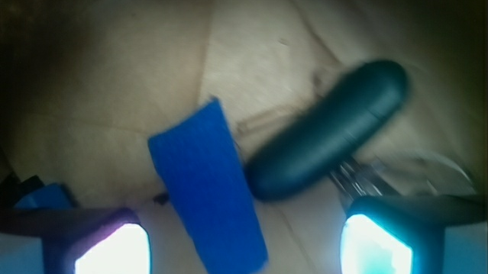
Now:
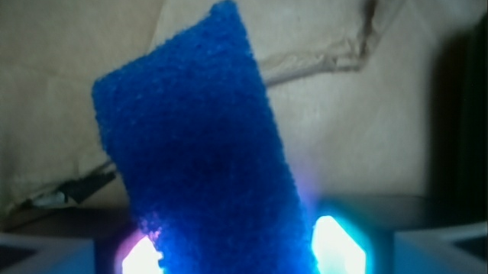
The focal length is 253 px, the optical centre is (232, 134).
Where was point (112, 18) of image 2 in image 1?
[169, 95]
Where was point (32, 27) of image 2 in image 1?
[116, 101]
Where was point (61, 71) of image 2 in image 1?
[141, 128]
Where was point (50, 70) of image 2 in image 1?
[134, 128]
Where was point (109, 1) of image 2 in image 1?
[166, 84]
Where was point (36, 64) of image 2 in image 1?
[123, 125]
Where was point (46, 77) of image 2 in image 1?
[132, 133]
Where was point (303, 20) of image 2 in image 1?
[281, 88]
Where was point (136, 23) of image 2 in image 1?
[185, 97]
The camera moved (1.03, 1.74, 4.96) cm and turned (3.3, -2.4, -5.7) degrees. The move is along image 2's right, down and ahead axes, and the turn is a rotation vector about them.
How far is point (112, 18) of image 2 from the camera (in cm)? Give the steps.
In image 1: (169, 95)
Lens distortion: small
Corrected for the turn = (169, 95) rotated by (-3.3, 2.4, 5.7) degrees = (184, 105)
Disparity in y = 105 - 18 = 87 px
Pixels from centre = 105 - 134 = -29 px
Depth = (focal length · move down - pixels from centre · move ahead) / disparity = (253 · 1.74 - (-29) · 4.96) / 87 = (440.22 - (-143.84)) / 87 = 584.06 / 87 = 6.7 cm
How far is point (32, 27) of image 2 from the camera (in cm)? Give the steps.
In image 1: (116, 101)
Lens distortion: too large to triangulate
Depth ≈ 6.6 cm
